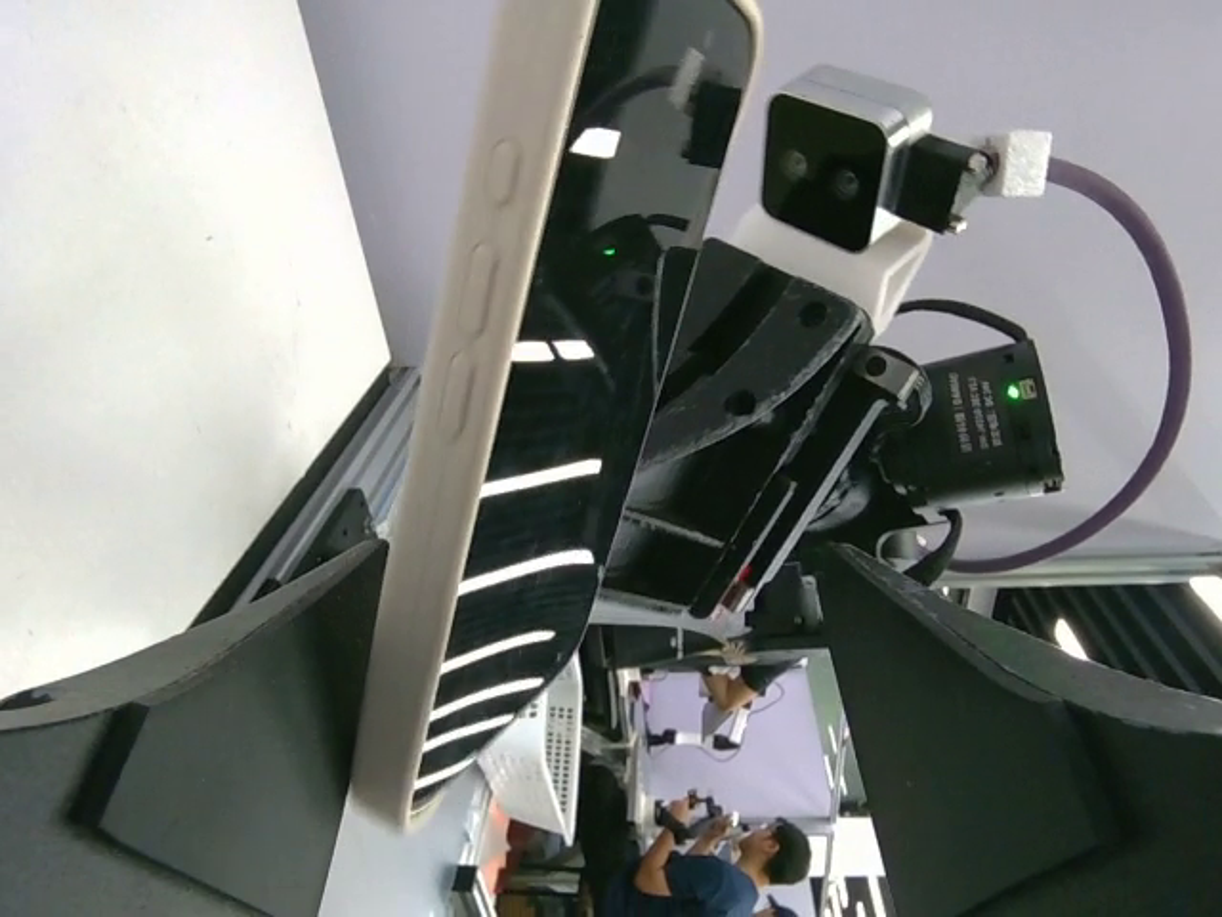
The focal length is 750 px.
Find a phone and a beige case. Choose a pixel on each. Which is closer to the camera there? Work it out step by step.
Phone: pixel (592, 172), depth: about 10.5 cm
Beige case: pixel (541, 42), depth: about 8.3 cm
Comparison: 8.3 < 10.5
Closer to the camera: beige case
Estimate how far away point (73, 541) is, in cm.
35.0
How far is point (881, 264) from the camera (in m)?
0.23
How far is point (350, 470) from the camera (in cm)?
63.6
